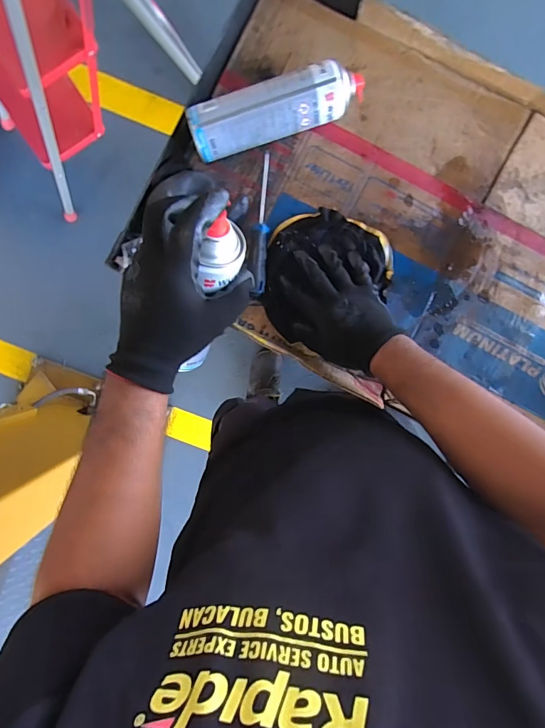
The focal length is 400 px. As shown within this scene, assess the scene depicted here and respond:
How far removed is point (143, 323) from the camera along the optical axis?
337 millimetres

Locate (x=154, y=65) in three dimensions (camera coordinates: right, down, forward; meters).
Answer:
(-0.409, -1.037, 1.397)

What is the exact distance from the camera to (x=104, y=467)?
1.100ft

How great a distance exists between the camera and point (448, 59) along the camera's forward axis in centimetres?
54.0

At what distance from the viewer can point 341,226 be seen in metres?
0.549

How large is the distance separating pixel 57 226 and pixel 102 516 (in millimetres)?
1483

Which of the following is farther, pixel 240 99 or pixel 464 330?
pixel 464 330

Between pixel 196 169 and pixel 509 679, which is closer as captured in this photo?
pixel 509 679

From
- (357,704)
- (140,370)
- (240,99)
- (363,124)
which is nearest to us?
(357,704)

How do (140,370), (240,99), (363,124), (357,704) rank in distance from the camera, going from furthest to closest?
(363,124) → (240,99) → (140,370) → (357,704)

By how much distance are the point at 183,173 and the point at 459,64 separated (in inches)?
15.60

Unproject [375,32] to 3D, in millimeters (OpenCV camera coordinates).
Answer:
(142, -457, 555)

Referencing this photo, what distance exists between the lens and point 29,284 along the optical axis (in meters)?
1.552

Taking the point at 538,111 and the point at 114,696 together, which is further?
the point at 538,111

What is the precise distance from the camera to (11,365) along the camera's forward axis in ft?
4.784

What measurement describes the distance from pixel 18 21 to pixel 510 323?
1.017 m

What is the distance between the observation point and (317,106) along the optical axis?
1.655ft

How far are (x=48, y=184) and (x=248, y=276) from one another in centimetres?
144.7

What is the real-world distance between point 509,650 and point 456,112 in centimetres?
62.5

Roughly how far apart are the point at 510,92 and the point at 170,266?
53.8 centimetres

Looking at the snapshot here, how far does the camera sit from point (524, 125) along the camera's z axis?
55.0cm

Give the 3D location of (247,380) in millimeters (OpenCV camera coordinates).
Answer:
(-91, 58, 1446)

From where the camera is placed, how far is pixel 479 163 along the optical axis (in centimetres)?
55.5
